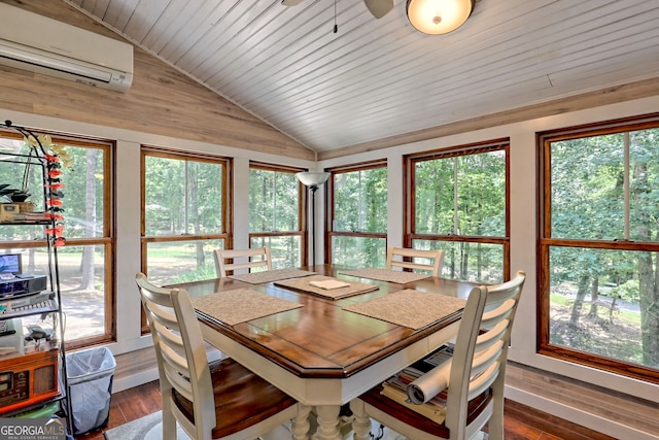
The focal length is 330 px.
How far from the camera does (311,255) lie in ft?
12.7

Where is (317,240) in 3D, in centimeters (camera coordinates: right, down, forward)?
(-14, 25, 388)

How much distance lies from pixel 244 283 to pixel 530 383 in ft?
6.81

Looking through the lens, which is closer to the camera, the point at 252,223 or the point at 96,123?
the point at 96,123

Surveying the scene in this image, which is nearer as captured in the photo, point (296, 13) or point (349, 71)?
point (296, 13)

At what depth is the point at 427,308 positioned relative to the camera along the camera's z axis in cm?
142

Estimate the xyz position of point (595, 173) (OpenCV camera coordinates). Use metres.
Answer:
(1.72, -0.30, 2.11)

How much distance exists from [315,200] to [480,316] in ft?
9.88

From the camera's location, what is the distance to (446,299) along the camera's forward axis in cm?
158

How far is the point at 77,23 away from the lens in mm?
2330

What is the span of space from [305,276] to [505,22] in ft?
6.01

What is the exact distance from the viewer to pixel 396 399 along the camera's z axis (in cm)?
125

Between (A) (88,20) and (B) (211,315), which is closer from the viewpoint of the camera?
(B) (211,315)

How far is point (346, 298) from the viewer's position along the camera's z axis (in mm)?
1618

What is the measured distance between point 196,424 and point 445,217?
2.39 meters

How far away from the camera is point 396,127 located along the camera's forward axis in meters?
2.98

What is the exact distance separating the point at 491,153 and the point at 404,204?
859mm

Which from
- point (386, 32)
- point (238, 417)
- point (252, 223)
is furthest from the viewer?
point (252, 223)

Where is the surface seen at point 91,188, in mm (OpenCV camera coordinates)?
(-1806, -242, 2471)

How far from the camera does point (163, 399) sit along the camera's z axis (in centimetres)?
145

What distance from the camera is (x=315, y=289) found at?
176 centimetres

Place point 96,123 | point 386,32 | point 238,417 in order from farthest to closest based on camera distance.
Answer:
point 96,123
point 386,32
point 238,417

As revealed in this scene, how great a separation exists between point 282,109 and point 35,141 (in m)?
1.87
